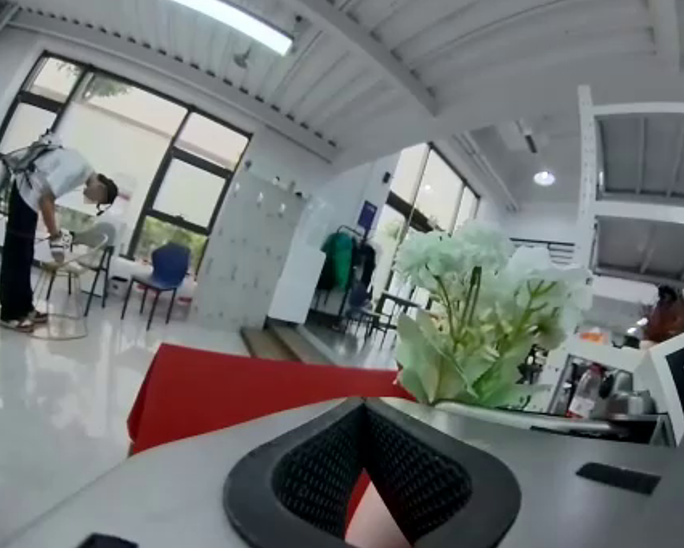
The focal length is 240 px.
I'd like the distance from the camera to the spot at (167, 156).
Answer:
2.6 metres
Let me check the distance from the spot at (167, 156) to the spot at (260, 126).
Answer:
1.3 metres
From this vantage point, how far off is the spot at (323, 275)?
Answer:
3.4 metres
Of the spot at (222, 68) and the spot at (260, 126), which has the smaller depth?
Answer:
The spot at (222, 68)
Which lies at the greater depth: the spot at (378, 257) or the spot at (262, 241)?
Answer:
The spot at (378, 257)
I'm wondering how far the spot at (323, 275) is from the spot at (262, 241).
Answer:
1.0 metres
